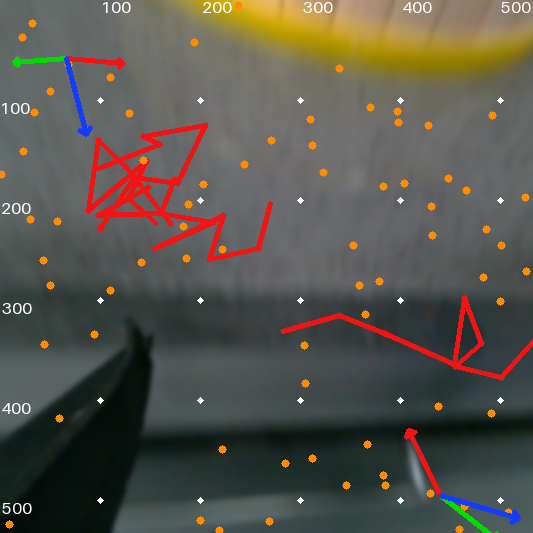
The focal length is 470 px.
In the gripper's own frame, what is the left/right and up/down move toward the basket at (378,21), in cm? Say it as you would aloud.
two centimetres to the right / six centimetres up
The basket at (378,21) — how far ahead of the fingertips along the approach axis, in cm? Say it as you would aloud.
twelve centimetres
